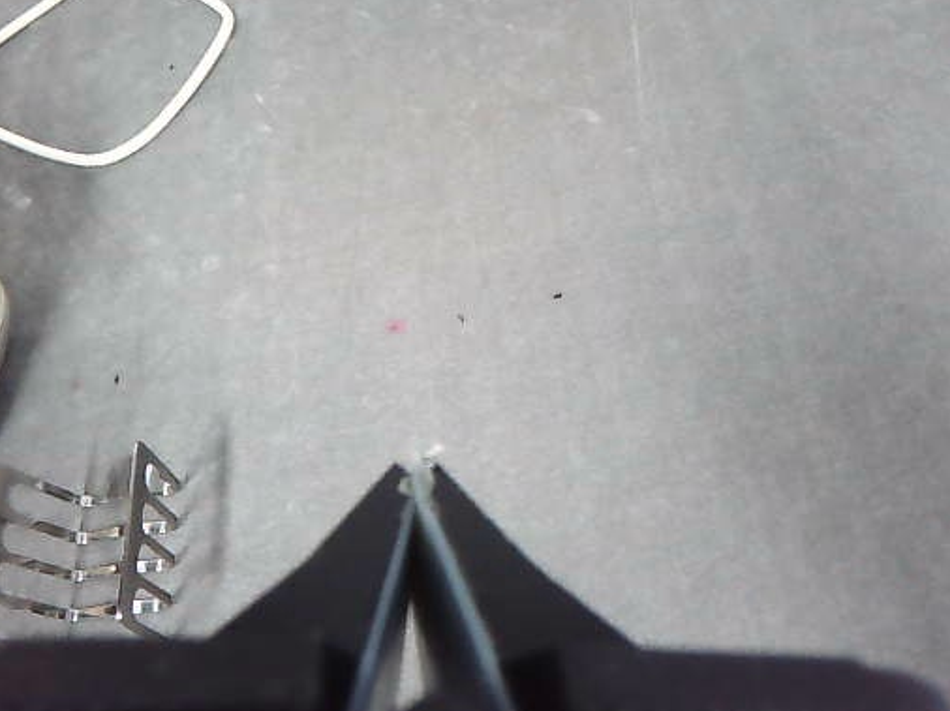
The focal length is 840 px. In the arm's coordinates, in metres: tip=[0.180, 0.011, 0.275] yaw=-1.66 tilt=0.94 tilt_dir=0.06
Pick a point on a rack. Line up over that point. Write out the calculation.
Rack: pixel (79, 554)
Spot straight below the gripper: (547, 707)
Offset right in the image ≈ -0.227 m
Offset up in the image ≈ 0.072 m
Image right, in the arm's axes = (cos(yaw), sin(yaw)) = (cos(-1.66), sin(-1.66)) = (-0.089, -0.996)
Image up, in the arm's axes = (-sin(yaw), cos(yaw)) = (0.996, -0.089)
Move = offset right · image right + offset up · image up = -0.227 · (-0.089, -0.996) + 0.072 · (0.996, -0.089) = (0.092, 0.220) m
Goal = tip + move = (0.180, 0.011) + (0.092, 0.220) = (0.272, 0.231) m
Distance to move = √(0.092² + 0.220²) = 0.238 m
Lined up already (within 0.02 m)? 0.238 ≥ 0.02, so no
